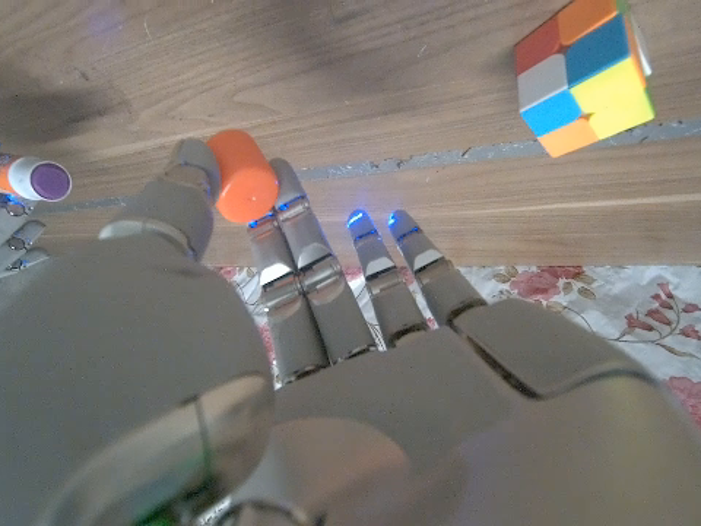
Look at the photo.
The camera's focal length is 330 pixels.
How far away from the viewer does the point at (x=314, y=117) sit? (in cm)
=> Depth: 26.9 cm.
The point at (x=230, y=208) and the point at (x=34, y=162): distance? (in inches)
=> I'd say 6.9 in.
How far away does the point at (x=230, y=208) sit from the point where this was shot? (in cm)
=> Its depth is about 13.0 cm.
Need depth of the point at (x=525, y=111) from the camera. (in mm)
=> Its depth is about 179 mm.
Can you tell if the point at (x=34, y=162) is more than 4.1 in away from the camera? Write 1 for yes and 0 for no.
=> 1
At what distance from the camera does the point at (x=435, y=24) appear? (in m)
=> 0.192 m, roughly.
